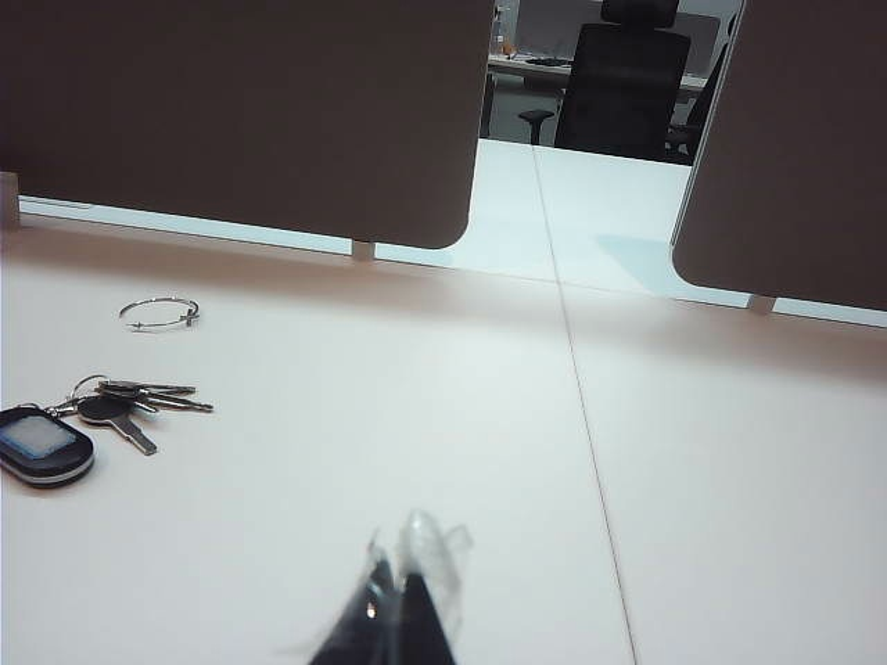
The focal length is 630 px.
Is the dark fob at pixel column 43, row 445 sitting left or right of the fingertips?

left

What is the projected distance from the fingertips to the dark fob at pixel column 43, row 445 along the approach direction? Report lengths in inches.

approximately 7.7 inches

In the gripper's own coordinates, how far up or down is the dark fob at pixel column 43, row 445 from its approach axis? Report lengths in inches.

5.2 inches down

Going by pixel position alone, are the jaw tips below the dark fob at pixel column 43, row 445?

yes

